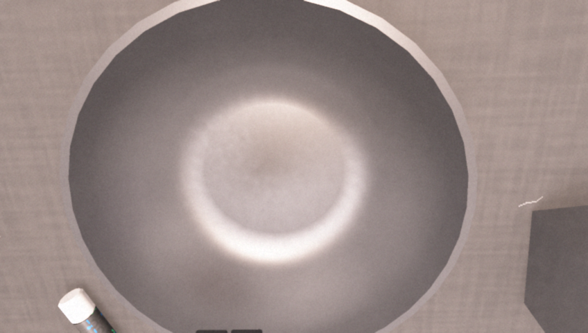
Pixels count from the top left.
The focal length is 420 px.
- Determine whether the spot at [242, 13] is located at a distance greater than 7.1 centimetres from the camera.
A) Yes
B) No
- A) Yes
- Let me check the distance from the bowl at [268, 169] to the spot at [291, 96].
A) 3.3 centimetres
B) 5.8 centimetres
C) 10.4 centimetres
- A) 3.3 centimetres
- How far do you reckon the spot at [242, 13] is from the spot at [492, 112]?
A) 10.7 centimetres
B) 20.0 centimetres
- A) 10.7 centimetres
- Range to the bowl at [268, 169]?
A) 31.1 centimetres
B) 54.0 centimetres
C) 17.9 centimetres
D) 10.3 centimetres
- C) 17.9 centimetres
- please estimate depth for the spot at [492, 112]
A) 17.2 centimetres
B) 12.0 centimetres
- A) 17.2 centimetres
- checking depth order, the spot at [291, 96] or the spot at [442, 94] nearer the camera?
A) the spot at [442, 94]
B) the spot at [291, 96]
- A) the spot at [442, 94]
